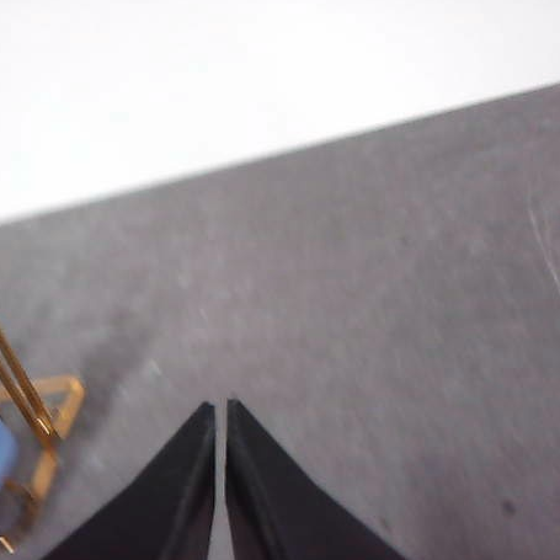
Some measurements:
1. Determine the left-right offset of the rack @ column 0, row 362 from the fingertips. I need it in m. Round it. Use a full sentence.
Compared with the fingertips, the rack @ column 0, row 362 sits off to the side by 0.12 meters left.
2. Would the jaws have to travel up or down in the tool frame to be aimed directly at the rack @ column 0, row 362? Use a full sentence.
To aim directly at the rack @ column 0, row 362, the end effector must shift, in its own frame, down.
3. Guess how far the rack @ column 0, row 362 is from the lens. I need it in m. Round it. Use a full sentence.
In camera coordinates, the rack @ column 0, row 362 has a depth of 0.32 meters.
